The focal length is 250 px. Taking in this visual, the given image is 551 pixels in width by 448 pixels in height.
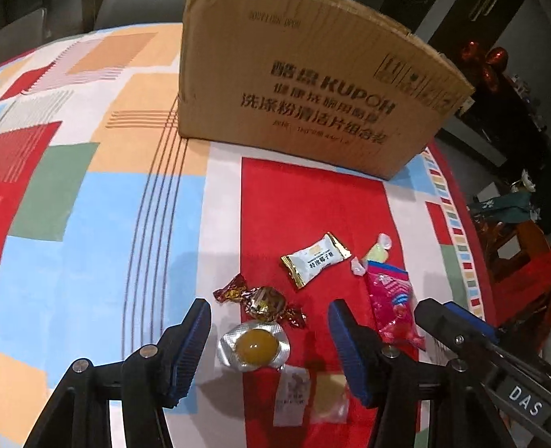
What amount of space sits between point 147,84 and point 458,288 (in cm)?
44.7

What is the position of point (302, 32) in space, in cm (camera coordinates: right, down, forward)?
(1.8, -12.5, 12.4)

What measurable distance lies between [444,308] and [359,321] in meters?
0.074

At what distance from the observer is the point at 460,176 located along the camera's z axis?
189.0 cm

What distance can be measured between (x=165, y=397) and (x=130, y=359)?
0.018m

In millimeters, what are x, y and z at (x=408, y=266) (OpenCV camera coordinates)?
(132, 40, 217)

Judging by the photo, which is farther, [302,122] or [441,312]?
[302,122]

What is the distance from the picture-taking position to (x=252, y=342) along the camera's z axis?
136 millimetres

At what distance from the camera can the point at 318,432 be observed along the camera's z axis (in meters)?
0.126

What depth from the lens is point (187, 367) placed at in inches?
2.98

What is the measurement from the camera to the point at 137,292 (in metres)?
0.142

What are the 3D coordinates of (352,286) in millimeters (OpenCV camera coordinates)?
(63, 50, 189)

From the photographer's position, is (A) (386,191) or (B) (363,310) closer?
(B) (363,310)

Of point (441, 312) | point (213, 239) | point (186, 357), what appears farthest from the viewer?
point (213, 239)

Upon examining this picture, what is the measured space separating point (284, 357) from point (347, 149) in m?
0.187

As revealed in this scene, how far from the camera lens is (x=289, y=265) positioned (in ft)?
0.568

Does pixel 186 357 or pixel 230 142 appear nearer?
pixel 186 357

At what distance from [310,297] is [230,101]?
0.533 feet

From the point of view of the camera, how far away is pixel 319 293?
17.8 cm

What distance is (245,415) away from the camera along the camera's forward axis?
123 mm

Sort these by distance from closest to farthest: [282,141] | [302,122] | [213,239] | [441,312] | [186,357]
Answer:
[186,357], [441,312], [213,239], [302,122], [282,141]

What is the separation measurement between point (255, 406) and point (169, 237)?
0.131 meters

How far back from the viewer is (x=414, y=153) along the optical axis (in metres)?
0.217
